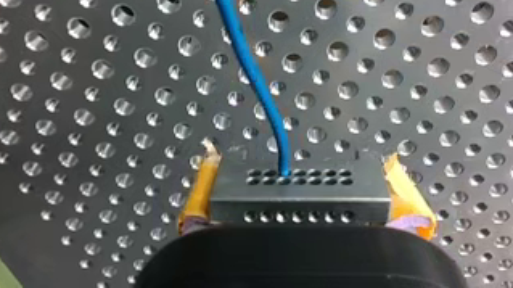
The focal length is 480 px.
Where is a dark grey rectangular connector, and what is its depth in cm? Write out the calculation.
Position in the image: (336, 195)
Edge pixels: (214, 188), (388, 192)
Apparent span = √((388 - 214)² + (192 - 188)²) = 174 px
Physical span ≈ 4.1 cm
Distance = focal length × physical span / apparent span = 480 × 4.1 / 174 = 11.3 cm
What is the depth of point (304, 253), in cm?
7.8
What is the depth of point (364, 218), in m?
0.112
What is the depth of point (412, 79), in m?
0.216
